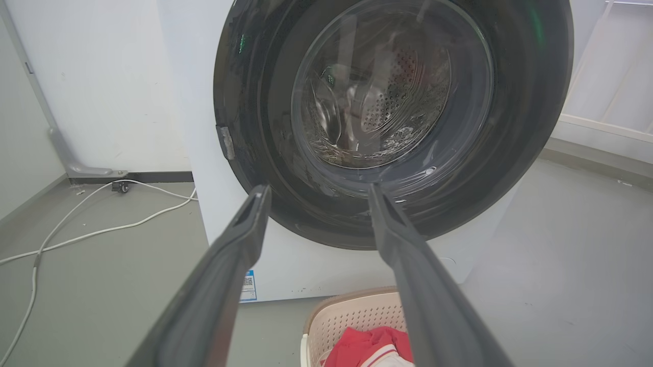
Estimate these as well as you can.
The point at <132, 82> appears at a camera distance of 86 centimetres.
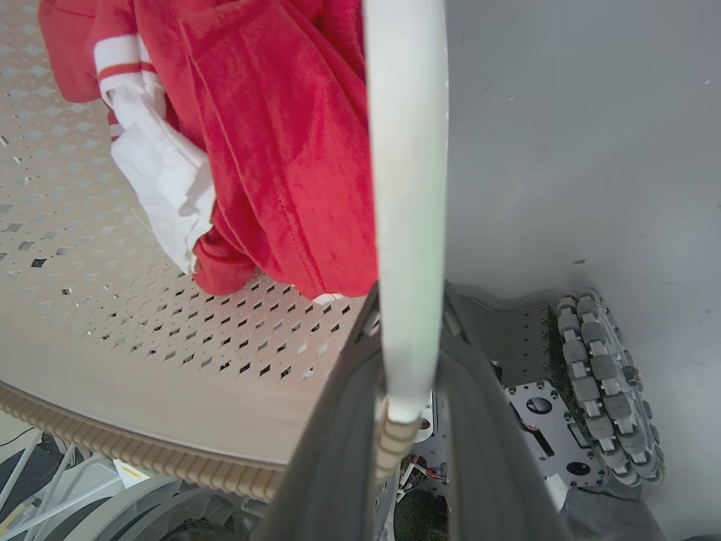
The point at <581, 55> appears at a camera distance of 33 centimetres.
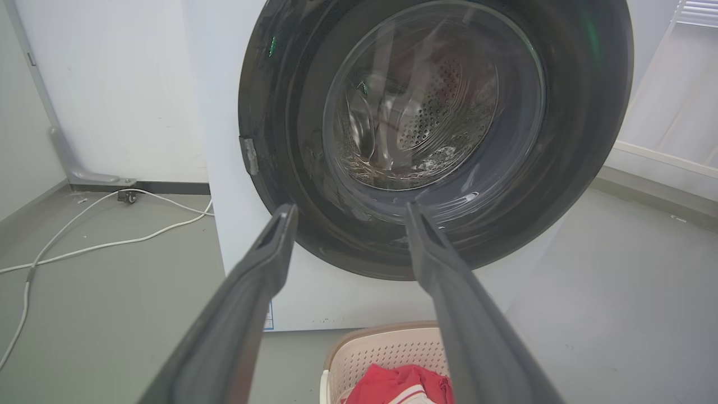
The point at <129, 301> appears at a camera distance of 65 centimetres.
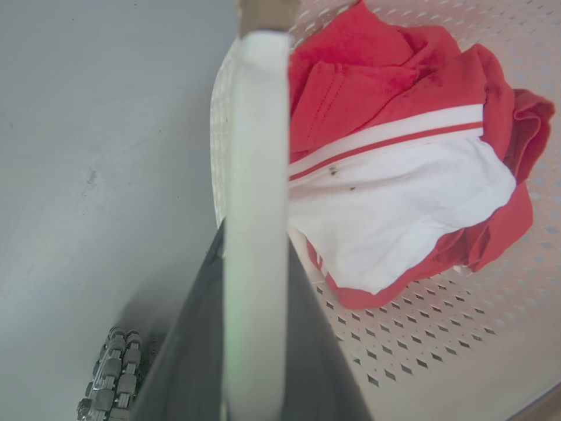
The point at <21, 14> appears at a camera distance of 31 centimetres.
